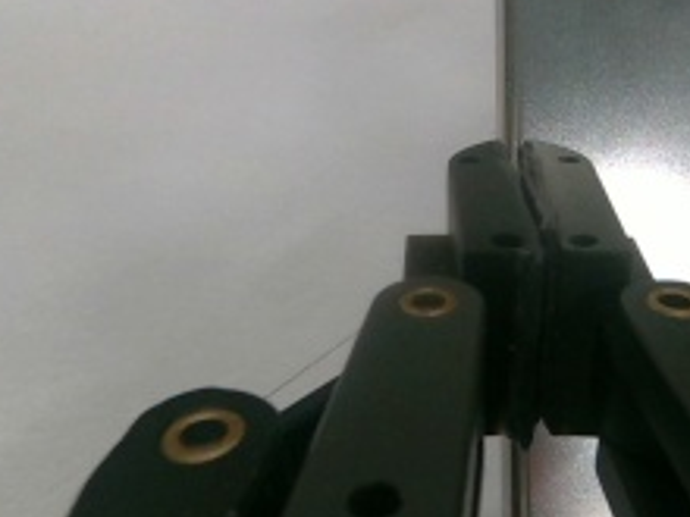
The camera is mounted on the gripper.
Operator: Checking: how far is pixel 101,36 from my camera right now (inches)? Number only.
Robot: 10.9
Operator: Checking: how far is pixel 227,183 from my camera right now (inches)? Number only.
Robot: 9.3
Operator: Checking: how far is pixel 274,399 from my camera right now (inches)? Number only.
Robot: 7.6
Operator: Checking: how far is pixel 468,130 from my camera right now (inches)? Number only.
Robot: 9.9
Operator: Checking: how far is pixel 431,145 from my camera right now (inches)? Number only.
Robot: 9.8
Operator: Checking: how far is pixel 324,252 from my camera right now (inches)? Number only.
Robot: 8.7
